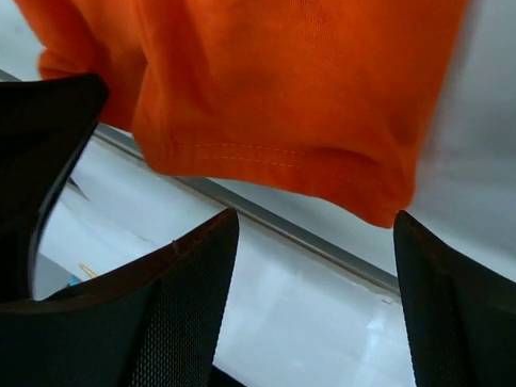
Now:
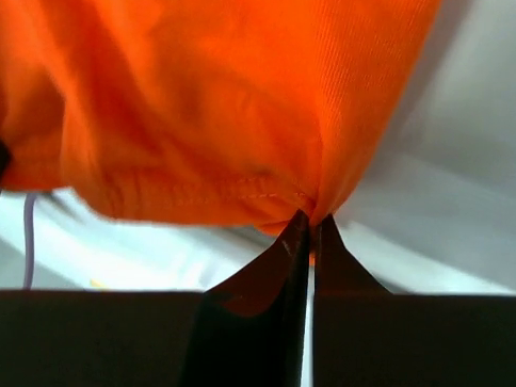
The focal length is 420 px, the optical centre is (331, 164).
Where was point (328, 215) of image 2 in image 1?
on the gripper
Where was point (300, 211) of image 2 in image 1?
moved
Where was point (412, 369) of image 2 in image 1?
on the gripper
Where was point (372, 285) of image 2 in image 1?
on the gripper
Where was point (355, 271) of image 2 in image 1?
on the gripper
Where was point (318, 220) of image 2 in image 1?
on the gripper
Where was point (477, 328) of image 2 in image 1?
on the gripper
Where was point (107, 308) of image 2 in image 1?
on the gripper
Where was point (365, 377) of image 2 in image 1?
on the gripper
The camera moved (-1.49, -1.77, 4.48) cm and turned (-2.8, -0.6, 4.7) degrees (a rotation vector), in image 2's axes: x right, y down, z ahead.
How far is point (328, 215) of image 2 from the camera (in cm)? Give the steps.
Match in image 1: it moves with the camera, so can't triangulate
Depth ≈ 13.4 cm
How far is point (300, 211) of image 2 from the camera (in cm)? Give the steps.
Match in image 1: it moved, so can't triangulate
Depth ≈ 13.8 cm
